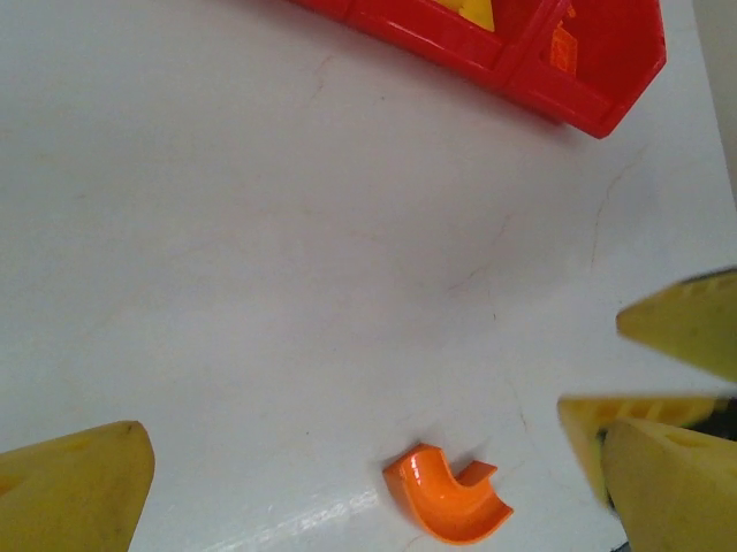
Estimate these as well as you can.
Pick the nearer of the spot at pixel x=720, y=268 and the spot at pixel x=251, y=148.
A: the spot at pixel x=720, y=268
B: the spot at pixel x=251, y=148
B

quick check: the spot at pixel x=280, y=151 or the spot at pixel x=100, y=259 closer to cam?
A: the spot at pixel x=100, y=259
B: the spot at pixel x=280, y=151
A

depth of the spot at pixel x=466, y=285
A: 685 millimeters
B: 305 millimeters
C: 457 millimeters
B

